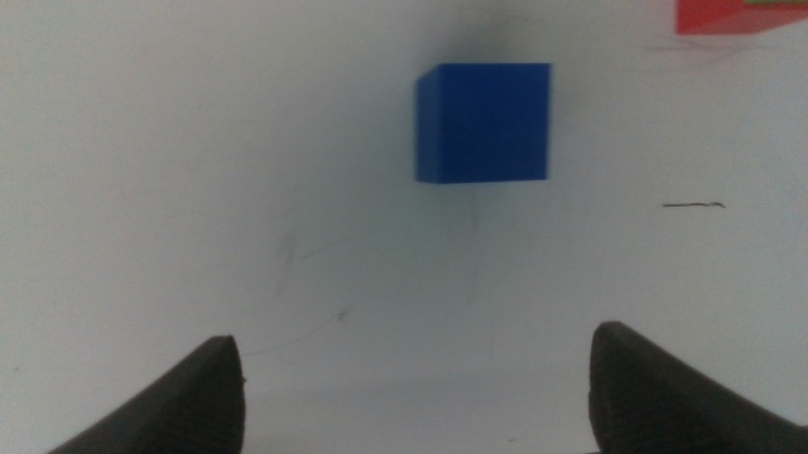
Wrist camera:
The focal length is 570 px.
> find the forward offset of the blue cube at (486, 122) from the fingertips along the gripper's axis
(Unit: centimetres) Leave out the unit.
13.8
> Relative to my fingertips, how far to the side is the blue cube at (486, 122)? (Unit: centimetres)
right 3.1
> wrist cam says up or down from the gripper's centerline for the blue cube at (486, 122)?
up
